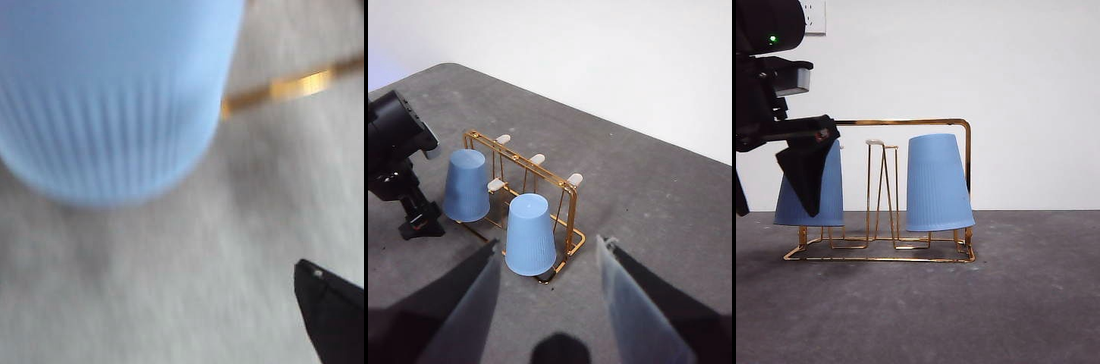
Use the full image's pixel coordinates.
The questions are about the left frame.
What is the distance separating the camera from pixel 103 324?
0.639 feet

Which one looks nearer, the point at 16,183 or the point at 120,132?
the point at 120,132

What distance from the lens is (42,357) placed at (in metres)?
0.191

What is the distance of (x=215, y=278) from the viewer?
20.1 cm

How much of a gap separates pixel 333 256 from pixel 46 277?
0.130 meters

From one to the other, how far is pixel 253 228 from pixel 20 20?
0.148 m

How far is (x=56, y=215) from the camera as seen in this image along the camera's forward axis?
195mm

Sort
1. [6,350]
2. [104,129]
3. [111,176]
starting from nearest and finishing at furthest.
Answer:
[104,129] < [111,176] < [6,350]

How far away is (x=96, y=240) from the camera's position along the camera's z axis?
19.7 cm

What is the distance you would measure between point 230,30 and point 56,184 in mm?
72

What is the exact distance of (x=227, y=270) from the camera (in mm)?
202

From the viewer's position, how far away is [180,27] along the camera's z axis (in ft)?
0.313

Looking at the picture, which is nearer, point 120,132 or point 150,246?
point 120,132

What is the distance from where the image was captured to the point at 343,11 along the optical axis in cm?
21.6

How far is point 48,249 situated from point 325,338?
123 mm

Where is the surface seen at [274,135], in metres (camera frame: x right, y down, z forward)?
(0.042, -0.022, 0.208)

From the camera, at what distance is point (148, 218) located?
200mm

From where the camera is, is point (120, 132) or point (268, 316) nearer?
point (120, 132)

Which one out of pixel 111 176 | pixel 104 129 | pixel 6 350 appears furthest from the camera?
pixel 6 350

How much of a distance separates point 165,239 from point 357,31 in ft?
0.433

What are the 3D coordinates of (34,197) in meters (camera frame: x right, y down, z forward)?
(-0.066, 0.007, 0.195)

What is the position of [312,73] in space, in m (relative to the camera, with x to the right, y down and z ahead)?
(0.060, -0.050, 0.212)
